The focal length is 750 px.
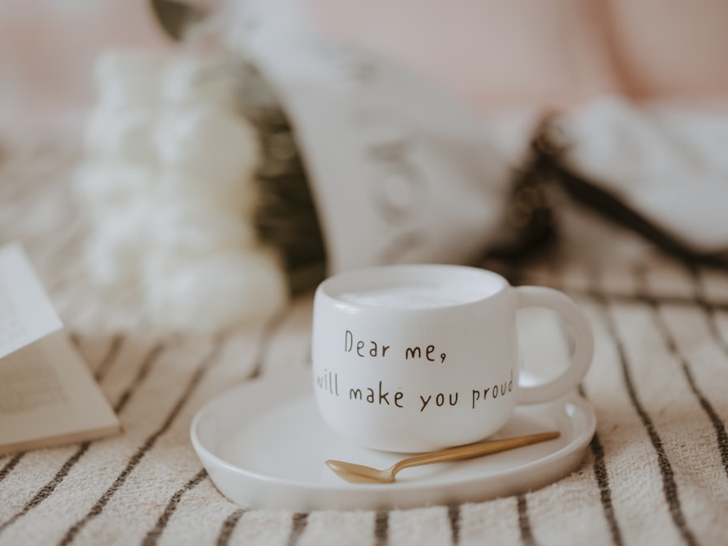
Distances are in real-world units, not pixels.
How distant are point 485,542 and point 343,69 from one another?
1.97 ft

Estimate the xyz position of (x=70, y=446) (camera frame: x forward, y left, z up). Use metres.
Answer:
(0.47, 0.19, -0.11)

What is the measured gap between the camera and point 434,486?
1.19 feet

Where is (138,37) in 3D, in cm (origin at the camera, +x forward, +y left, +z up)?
(146, 44, 46)

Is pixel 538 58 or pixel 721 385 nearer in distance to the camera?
pixel 721 385

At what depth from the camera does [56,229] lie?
1043 millimetres

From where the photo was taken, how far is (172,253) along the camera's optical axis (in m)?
0.75

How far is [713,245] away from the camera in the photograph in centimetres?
82

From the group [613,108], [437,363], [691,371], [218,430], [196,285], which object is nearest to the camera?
[437,363]

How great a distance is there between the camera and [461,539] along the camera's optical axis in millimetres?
344

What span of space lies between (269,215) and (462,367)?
0.45 metres

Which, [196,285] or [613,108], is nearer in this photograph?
[196,285]

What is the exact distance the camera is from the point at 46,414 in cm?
48

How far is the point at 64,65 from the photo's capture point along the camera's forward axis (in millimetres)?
1484

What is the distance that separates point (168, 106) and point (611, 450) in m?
0.55

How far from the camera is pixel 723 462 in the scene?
42 cm

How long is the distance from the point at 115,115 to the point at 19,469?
45 centimetres

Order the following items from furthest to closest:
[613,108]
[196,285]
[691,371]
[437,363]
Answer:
1. [613,108]
2. [196,285]
3. [691,371]
4. [437,363]

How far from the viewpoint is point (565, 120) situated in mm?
1007

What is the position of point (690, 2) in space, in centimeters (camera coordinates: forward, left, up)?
(104, -45, 37)

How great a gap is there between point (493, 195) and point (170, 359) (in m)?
0.43

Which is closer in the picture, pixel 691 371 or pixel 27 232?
pixel 691 371

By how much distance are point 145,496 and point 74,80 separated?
128cm
